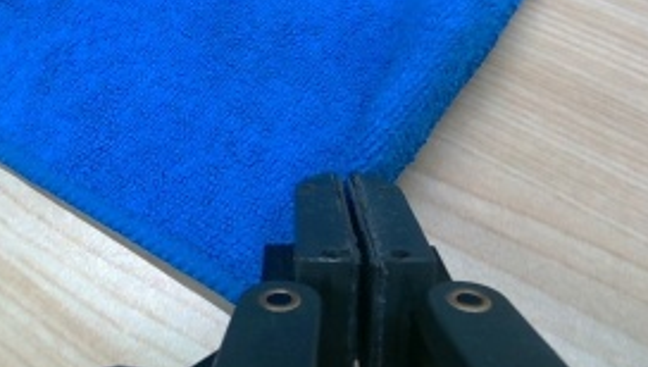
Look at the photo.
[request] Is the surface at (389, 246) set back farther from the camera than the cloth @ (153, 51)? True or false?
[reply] False.
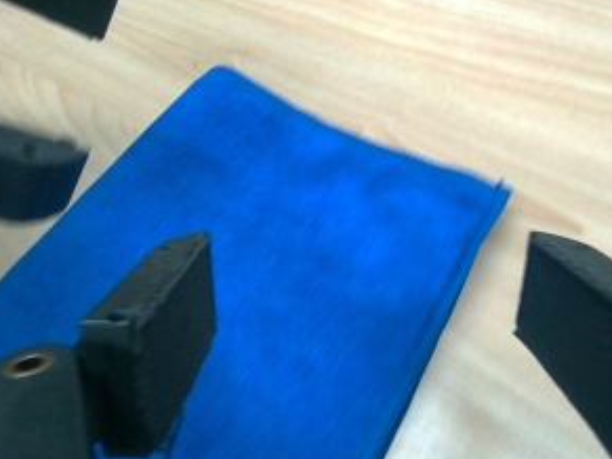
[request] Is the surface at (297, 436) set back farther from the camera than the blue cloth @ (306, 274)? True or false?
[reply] False.
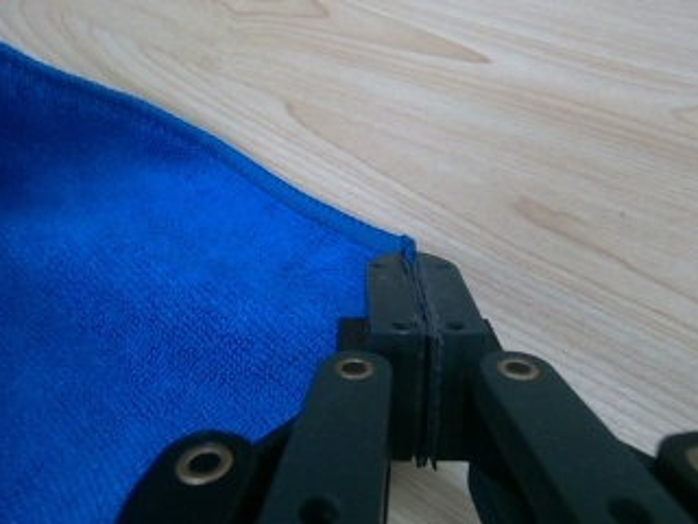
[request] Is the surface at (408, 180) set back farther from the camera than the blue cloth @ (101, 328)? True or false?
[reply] True.
